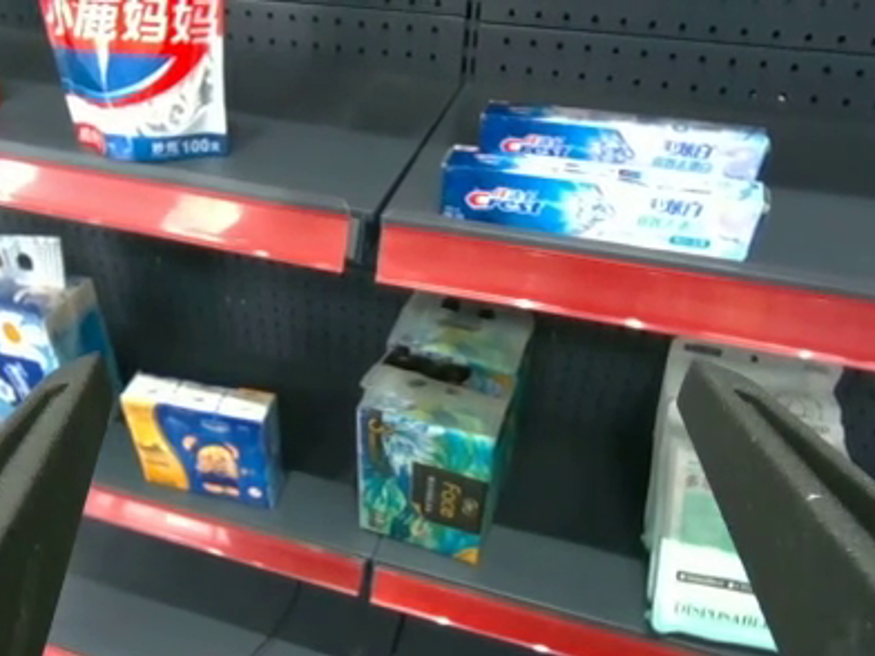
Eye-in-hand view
the blue-and-white boxes at x=601, y=201 measured length: 19.6 cm
further back: the teal box at x=429, y=447 or the blue-and-white boxes at x=601, y=201: the teal box
object width the blue-and-white boxes at x=601, y=201: 4.6 cm
